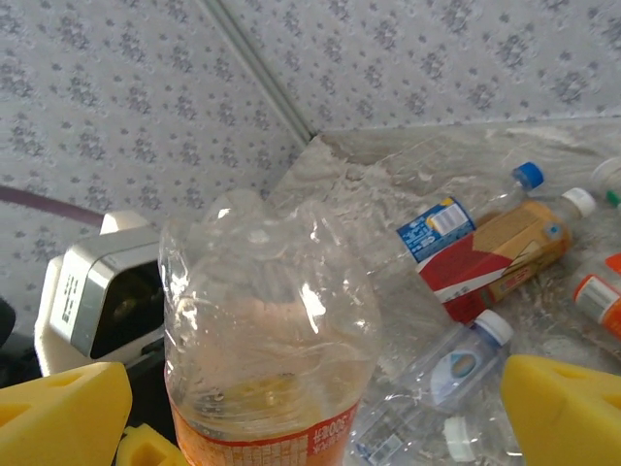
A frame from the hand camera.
Would moving the gripper 0.09 m in its pointing direction leave it still before the bottle located at (389, 432)?
yes

Along the tool's pointing axis, how far past the tip is the white printed label located at (596, 298)? Roughly is fine. Answer in a sentence.
The white printed label located at (596, 298) is 0.18 m ahead.

For alignment with the white printed label located at (596, 298), what lateral step should the arm take? Roughly is fine. Tell me briefly.
From here, 0.23 m right.

quick check: the bottle located at (389, 432) left or right of the tool tip
Tell me briefly.
Right.

In this wrist-cam shot, should you move up or down to point straight at the bottle located at (389, 432)? Tell me briefly.
Direction: down.

